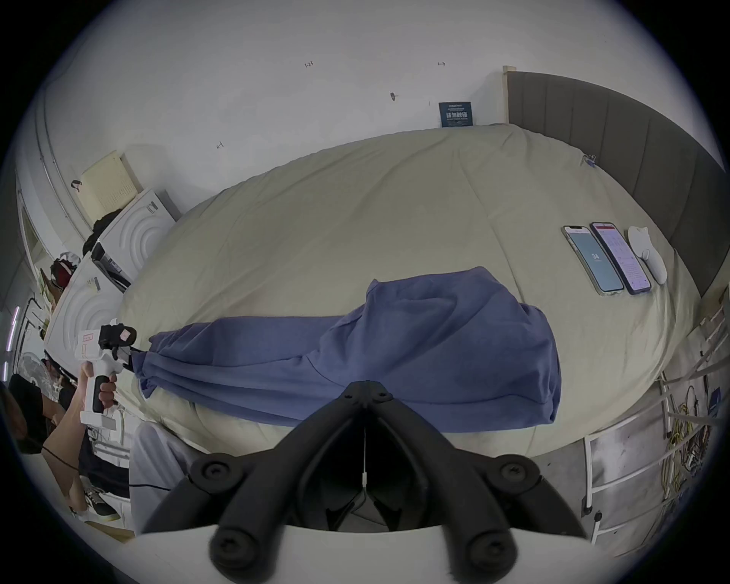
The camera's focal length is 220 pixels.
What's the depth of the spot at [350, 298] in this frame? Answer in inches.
~11.3 in

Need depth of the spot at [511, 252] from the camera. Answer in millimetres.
~266 mm

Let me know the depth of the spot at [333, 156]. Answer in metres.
~0.721 m

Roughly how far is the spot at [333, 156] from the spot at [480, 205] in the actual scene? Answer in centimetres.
~62.4 cm

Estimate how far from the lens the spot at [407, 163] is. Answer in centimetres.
~51.0 cm

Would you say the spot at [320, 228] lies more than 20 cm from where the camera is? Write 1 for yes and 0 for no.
1

